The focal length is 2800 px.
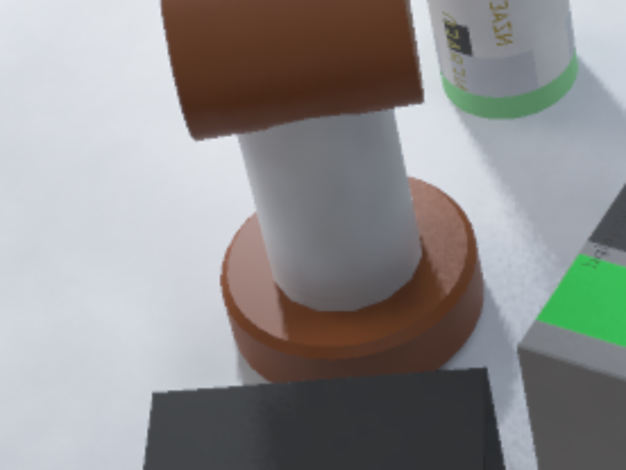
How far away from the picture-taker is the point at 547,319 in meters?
0.899

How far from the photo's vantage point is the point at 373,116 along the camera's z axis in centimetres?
117.6

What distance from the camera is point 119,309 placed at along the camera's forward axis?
131.5 cm

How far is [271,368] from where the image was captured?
4.107 ft

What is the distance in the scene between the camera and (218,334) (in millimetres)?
1293

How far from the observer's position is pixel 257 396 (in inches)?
45.95
